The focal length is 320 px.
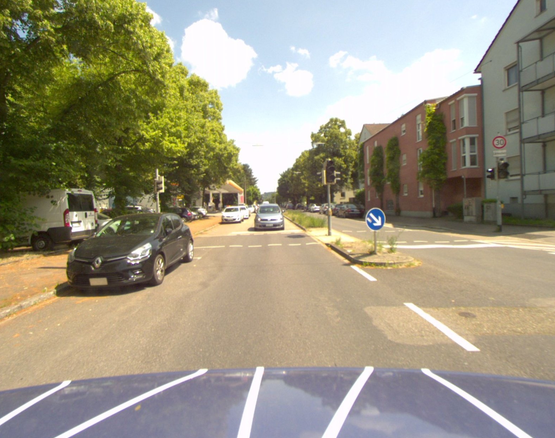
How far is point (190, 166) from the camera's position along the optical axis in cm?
2567

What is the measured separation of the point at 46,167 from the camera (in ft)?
31.2

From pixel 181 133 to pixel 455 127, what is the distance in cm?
1975

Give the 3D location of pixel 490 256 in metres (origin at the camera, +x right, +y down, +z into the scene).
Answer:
(6.29, 1.09, 9.98)

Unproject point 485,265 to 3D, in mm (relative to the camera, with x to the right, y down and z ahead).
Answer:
(5249, 1158, 8568)

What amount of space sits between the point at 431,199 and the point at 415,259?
18.4 m

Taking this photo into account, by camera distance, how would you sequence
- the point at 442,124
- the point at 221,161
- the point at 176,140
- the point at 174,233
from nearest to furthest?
1. the point at 174,233
2. the point at 176,140
3. the point at 442,124
4. the point at 221,161

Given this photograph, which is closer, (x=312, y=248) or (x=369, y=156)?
(x=312, y=248)

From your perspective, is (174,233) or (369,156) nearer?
(174,233)

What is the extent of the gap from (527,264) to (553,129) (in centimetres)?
1110

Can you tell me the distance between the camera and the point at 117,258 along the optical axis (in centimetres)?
573

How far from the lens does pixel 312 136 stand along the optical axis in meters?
59.4

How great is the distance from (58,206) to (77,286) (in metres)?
6.35

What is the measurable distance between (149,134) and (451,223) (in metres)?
19.1

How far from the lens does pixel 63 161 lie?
1058 centimetres

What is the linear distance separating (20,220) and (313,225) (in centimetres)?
1341

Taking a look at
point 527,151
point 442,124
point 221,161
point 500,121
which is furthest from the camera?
point 221,161

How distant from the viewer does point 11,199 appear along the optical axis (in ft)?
30.1

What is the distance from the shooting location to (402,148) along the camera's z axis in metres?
30.3

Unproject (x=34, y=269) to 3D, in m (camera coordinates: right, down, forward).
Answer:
(-6.67, 1.37, 8.55)

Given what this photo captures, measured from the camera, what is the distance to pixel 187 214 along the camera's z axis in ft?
93.2

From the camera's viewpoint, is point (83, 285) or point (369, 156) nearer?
point (83, 285)

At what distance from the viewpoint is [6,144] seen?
8.91 meters
